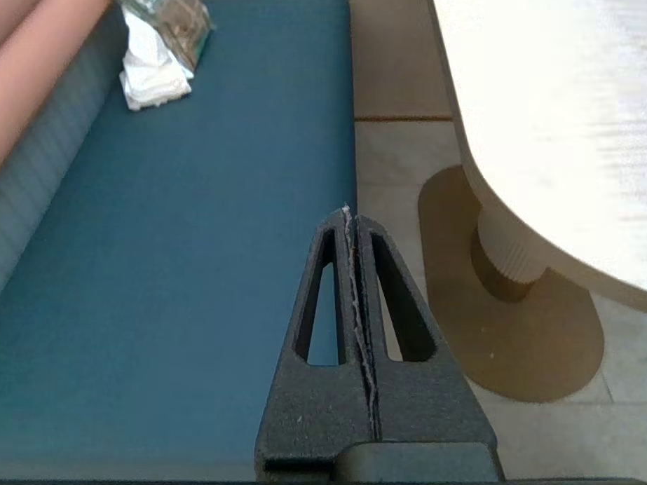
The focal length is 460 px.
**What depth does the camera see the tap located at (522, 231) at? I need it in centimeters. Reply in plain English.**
No tap in view, so I can't say.

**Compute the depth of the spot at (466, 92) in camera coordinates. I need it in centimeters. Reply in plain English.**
Estimated at 42.4cm.

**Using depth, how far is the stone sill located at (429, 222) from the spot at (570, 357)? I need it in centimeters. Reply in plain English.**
I can't answer that: there isn't a stone sill in the photo.

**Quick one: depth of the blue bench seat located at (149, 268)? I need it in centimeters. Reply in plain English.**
I'd say 68.1cm.

